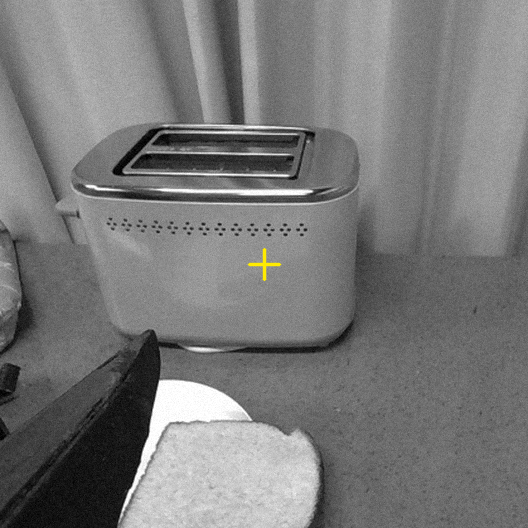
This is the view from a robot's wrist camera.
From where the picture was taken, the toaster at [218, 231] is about 41.2 centimeters away.
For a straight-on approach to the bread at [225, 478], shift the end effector 7.0 centimeters to the left and 25.6 centimeters down.
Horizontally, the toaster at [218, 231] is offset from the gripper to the left.
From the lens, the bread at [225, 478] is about 35.1 centimeters away.
